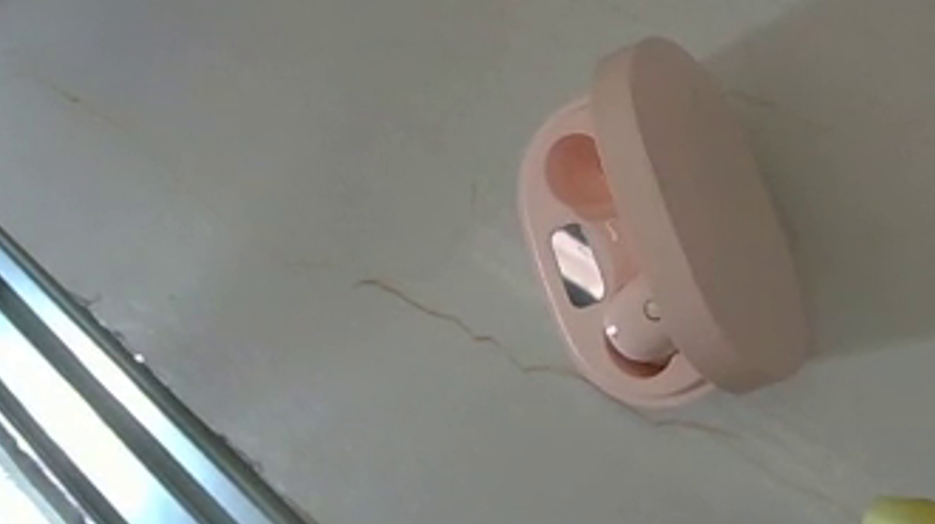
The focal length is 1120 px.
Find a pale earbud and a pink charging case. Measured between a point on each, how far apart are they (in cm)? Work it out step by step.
Pale earbud: pixel (630, 324), depth ≈ 20.1 cm
Pink charging case: pixel (650, 213), depth ≈ 16.6 cm
Offset across the image ≈ 2.2 cm
Depth offset = 20.1 - 16.6 = 3.5 cm
Straight-line distance = sqrt(offset across the image^2 + depth offset^2) = sqrt(2.2^2 + 3.5^2) = 4.1 cm
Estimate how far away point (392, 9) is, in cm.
26.2
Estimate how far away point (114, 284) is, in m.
0.324
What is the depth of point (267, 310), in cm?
28.8
